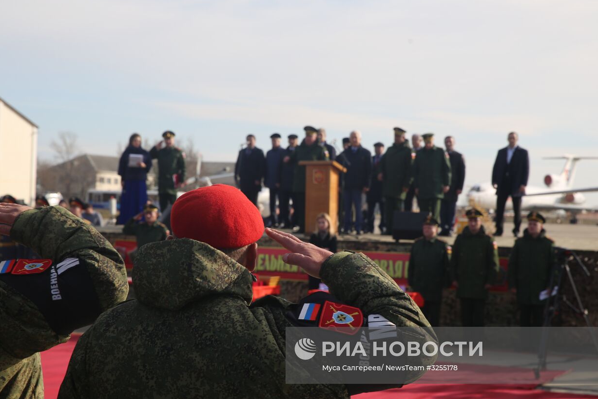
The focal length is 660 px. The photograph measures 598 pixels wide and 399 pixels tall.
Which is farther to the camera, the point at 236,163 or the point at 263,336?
the point at 236,163

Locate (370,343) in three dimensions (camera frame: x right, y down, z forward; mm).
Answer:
(170, 344, 1571)

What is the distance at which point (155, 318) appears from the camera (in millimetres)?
1644

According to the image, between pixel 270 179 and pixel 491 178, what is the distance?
4443 millimetres

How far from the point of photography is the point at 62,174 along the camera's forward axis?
75.3 metres

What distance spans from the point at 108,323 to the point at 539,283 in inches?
302

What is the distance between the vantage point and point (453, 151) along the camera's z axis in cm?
1198

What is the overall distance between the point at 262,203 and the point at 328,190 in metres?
22.9

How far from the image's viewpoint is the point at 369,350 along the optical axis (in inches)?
62.3

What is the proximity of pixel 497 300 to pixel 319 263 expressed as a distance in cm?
810

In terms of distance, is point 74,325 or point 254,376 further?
point 74,325

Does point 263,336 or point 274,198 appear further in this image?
point 274,198

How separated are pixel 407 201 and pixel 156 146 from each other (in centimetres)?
518

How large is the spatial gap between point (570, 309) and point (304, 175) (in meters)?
5.26

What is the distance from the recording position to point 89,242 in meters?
2.01

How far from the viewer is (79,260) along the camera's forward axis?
1.93 meters

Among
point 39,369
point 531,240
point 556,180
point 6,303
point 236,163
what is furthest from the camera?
point 556,180

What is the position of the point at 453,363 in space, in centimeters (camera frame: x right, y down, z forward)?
(192, 205, 820)

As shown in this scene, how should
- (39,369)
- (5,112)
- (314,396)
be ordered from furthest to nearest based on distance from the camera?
(5,112)
(39,369)
(314,396)

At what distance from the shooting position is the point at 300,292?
10.5 m

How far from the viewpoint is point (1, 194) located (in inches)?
1886

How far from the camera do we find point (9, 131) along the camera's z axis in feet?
162

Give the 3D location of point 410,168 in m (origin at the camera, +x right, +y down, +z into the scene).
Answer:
(1.96, -0.55, 11.57)
